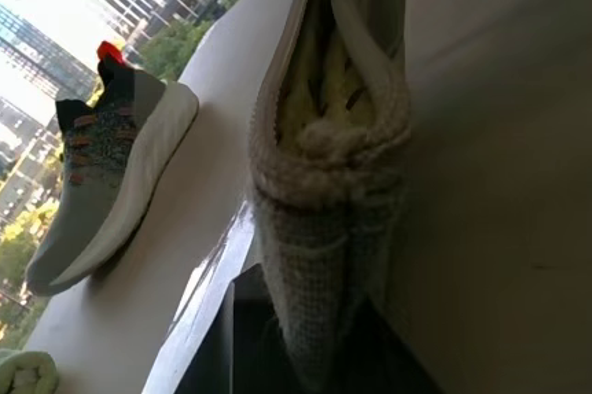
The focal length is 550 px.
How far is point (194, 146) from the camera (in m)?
0.493
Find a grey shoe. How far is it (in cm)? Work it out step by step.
Pixel: (120, 143)
Edge pixels: (31, 291), (144, 73)
Span in pixels = √((144 - 31)² + (291 - 73)²) = 246 px
Physical span ≈ 22.9 cm
Distance from the camera = focal length · physical span / span in pixels = 550 · 22.9 / 246 = 51.2 cm
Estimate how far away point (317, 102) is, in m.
0.075
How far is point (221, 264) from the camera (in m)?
0.291
